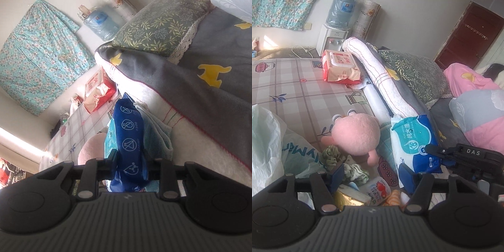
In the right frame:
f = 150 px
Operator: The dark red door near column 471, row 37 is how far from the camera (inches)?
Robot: It's 71in away.
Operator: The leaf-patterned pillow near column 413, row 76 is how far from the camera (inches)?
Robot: It's 19in away.
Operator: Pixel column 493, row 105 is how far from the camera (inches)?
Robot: It's 15in away.
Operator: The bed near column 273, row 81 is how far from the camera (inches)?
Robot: It's 13in away.
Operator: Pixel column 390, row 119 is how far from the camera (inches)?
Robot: It's 15in away.
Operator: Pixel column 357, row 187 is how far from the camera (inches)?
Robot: It's 8in away.
